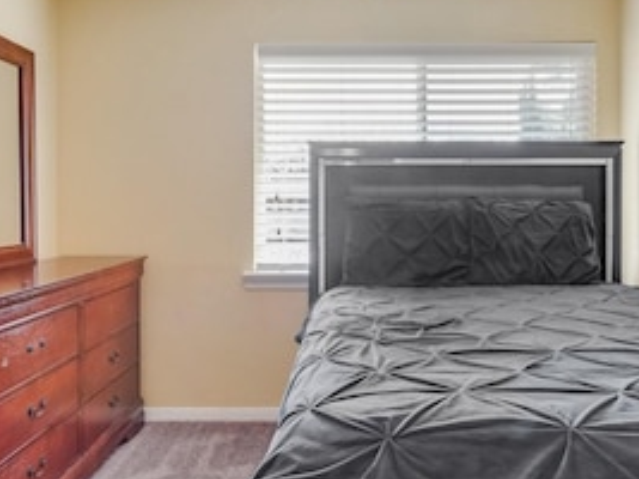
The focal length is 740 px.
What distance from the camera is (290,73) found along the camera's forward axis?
3992mm

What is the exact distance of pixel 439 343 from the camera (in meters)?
1.96

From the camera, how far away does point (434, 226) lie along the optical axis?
3.35 meters

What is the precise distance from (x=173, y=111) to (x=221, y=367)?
1393mm

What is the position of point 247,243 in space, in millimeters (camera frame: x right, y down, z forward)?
(-380, 15, 3979)

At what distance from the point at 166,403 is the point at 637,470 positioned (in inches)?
124

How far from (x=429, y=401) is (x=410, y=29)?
2.91 metres

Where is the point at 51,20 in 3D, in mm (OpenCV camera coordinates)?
(-1408, -1158, 3900)

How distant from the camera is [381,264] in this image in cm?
335

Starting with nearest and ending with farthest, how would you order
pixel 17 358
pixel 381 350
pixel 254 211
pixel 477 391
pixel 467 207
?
pixel 477 391
pixel 381 350
pixel 17 358
pixel 467 207
pixel 254 211

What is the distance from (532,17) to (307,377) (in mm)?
2902

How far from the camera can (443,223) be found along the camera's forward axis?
335 cm

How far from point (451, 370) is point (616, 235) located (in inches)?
90.0

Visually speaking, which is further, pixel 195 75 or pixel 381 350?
pixel 195 75

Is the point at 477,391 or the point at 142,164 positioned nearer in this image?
the point at 477,391

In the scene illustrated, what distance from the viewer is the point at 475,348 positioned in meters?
1.87

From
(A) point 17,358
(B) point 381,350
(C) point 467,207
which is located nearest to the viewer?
(B) point 381,350

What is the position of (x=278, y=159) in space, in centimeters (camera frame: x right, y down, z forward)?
(-22, -44, 402)

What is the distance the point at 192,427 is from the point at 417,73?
87.3 inches

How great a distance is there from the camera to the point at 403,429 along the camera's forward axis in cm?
128

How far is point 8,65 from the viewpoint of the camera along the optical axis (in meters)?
3.30

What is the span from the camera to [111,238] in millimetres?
4017

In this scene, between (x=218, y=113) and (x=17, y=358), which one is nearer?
(x=17, y=358)
